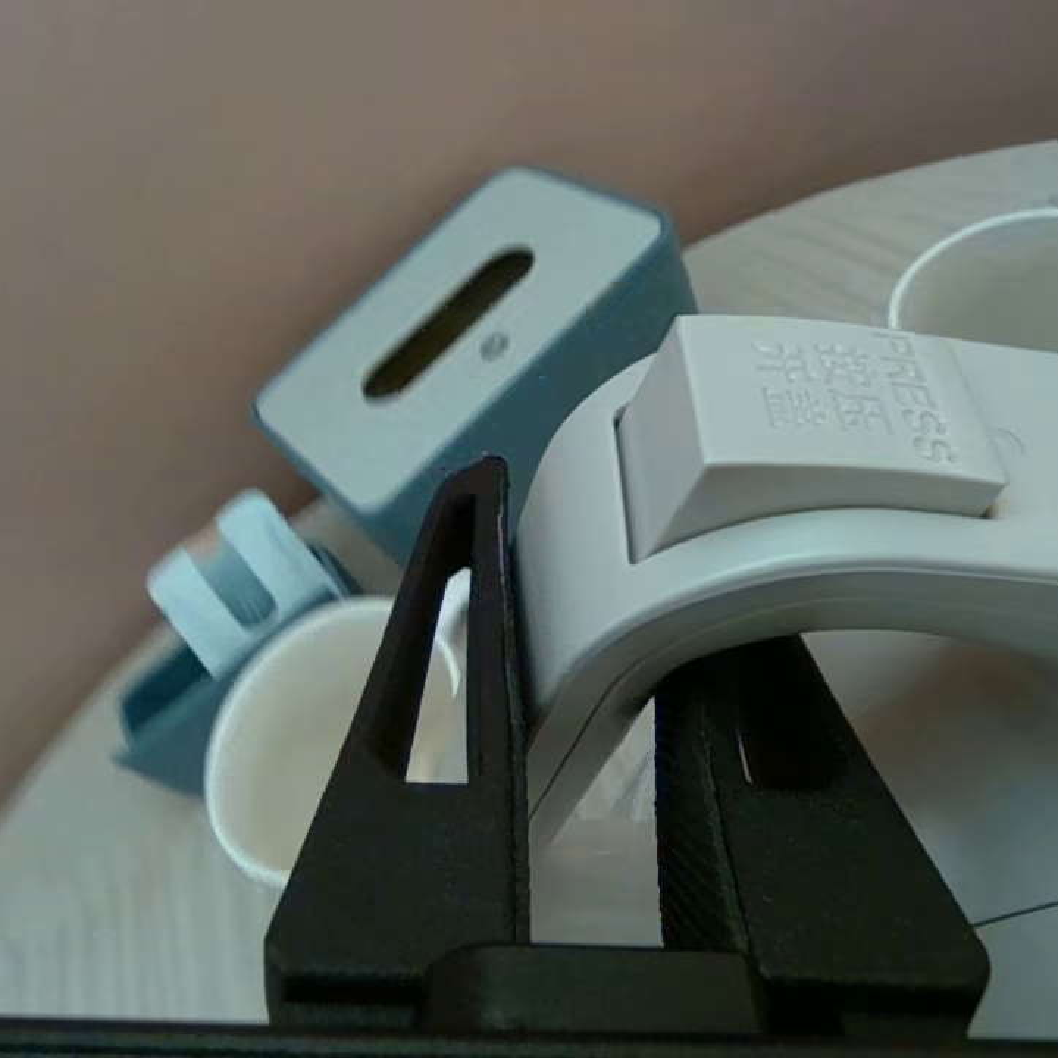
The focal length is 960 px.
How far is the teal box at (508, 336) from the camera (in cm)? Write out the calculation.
True size ≈ 17.4 cm
Edge pixels: (337, 501), (644, 206)
Size in pixels = √((644 - 337)² + (501 - 206)²) = 426 px
Depth = focal length · true size / size in pixels = 960 · 17.4 / 426 = 39.2 cm
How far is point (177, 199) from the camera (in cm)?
39.2
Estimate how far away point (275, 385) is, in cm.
43.2
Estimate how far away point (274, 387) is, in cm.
42.9
